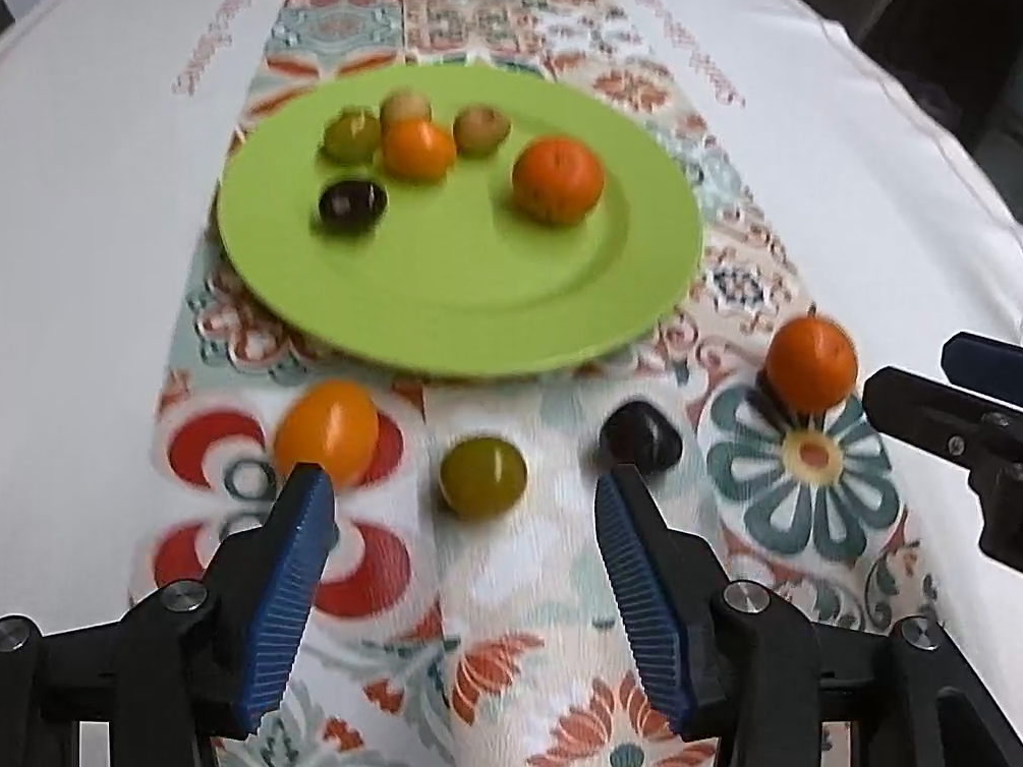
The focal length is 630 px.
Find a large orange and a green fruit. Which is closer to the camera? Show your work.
Large orange: at (809, 361), depth ≈ 21.0 cm
Green fruit: at (481, 477), depth ≈ 18.1 cm
Depths: 18.1 < 21.0
Closer: green fruit
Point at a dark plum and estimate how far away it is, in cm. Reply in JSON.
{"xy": [641, 438], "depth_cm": 19.5}
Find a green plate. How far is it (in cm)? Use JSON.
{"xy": [471, 298], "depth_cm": 24.8}
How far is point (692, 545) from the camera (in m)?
0.089
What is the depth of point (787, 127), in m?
0.387
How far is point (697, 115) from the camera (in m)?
0.378
